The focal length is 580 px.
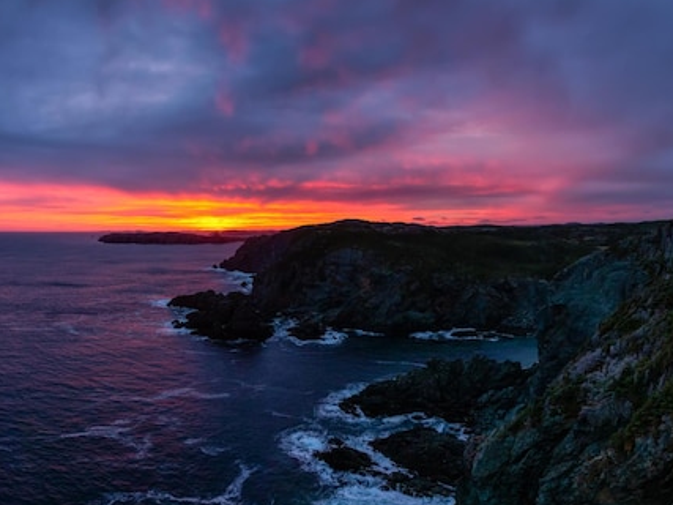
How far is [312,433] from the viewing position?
190ft

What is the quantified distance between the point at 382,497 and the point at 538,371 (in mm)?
17991

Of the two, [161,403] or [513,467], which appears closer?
[513,467]

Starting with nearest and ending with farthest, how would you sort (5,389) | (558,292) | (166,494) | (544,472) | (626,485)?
(626,485)
(544,472)
(166,494)
(558,292)
(5,389)

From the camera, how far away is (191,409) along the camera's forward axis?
6387 cm

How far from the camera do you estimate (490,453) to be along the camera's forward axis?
3048 cm

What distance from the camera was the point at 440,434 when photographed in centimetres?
5573

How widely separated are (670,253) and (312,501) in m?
30.3

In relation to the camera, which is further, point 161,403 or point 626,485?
point 161,403

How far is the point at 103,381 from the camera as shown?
238 feet

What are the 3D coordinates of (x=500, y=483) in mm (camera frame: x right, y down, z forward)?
(7995, 11431, 29003)

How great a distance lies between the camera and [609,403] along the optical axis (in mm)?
25710

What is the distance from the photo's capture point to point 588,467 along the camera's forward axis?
2291cm

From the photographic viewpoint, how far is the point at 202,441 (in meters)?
55.0

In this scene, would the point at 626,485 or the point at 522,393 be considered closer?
the point at 626,485

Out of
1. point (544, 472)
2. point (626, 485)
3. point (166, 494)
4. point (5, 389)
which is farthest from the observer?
point (5, 389)

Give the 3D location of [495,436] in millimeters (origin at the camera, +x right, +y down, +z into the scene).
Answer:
(8377, 9826, 31388)

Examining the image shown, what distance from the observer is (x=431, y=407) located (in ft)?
215

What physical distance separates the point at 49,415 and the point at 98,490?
1877 centimetres

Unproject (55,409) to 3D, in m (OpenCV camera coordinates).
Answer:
(-31.15, 17.44, 60.44)

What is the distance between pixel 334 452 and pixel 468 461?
1534cm

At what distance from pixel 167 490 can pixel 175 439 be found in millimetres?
10621

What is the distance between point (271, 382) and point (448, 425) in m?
25.1
